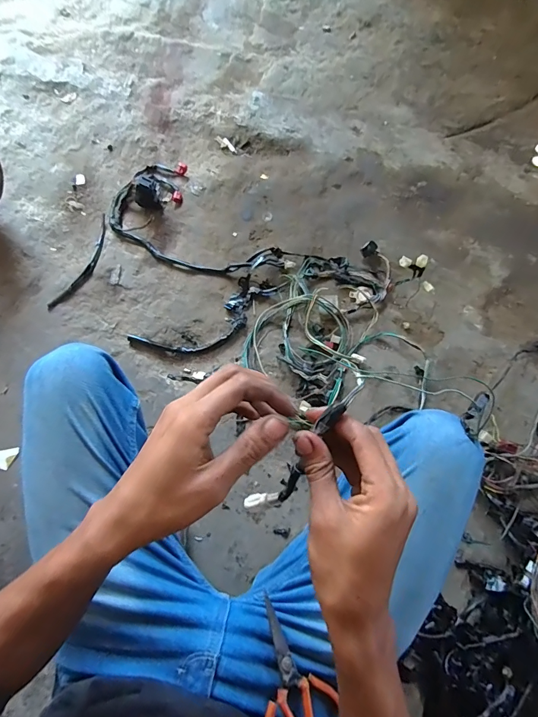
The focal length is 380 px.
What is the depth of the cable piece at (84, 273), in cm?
92.3
